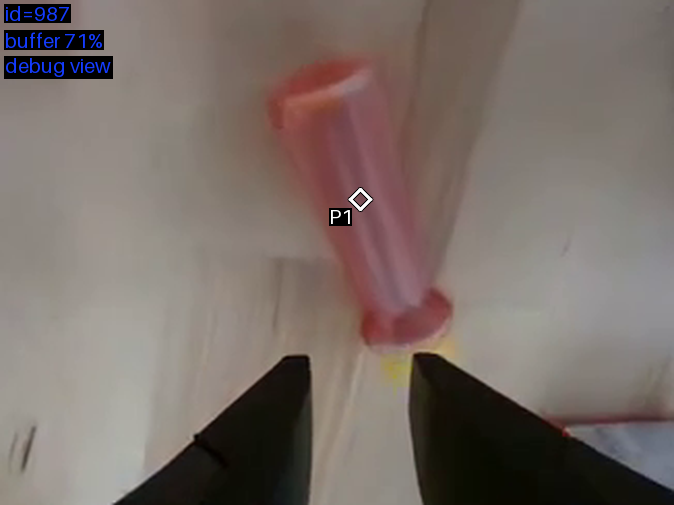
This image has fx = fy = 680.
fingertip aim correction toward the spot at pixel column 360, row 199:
0.1 cm left, 2.3 cm up
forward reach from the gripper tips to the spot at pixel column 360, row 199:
3.1 cm
